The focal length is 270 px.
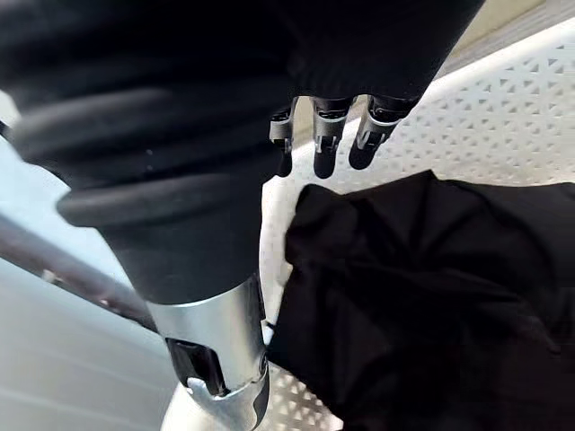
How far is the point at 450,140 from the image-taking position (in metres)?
0.208

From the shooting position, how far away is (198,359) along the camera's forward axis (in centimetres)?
8.0

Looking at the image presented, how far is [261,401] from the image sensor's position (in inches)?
3.96

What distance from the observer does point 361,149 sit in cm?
14.8

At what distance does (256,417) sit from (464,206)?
0.718ft

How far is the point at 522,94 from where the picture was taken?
0.166m

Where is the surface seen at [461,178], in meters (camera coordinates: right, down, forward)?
(0.157, -0.040, 0.234)

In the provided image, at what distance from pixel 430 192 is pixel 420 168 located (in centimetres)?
2.4

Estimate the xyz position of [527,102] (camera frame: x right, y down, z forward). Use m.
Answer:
(0.157, -0.077, 0.168)

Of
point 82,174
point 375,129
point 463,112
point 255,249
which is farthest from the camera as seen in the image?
point 463,112

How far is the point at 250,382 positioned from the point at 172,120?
0.275 feet

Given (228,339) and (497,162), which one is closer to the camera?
(228,339)

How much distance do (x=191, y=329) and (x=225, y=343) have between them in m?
0.011

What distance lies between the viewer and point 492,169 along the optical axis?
216 millimetres

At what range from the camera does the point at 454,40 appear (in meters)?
0.065

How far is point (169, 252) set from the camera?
6.1cm

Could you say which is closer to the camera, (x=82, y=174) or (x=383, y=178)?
(x=82, y=174)

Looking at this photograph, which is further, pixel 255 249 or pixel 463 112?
pixel 463 112

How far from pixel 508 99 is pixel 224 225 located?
209mm

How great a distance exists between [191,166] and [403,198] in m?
0.227

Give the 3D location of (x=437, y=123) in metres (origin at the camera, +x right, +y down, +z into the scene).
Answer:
(0.117, -0.075, 0.201)

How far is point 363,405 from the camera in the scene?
0.189m

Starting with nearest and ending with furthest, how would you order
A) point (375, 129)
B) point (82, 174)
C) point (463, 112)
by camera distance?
point (82, 174) < point (375, 129) < point (463, 112)
